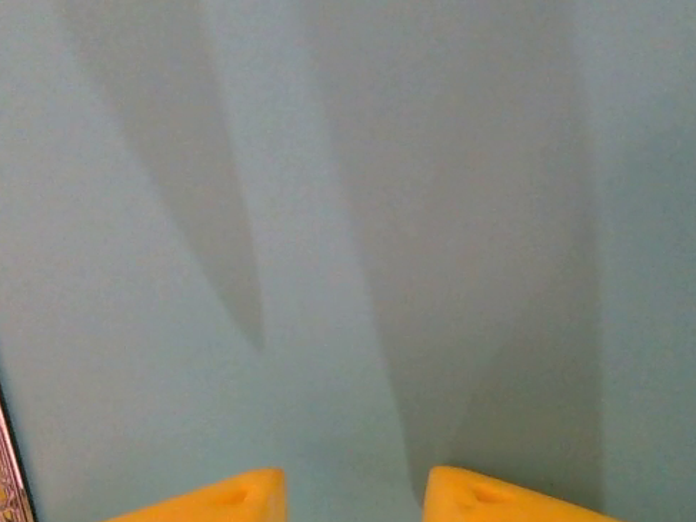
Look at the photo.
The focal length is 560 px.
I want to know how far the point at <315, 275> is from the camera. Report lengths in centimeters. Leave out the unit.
9.6
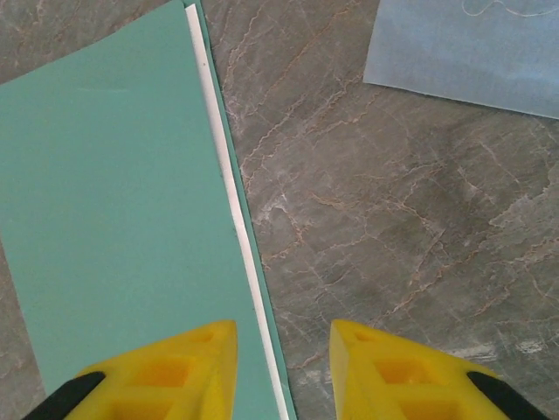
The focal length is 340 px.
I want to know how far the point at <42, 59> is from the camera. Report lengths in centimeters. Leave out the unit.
27.1
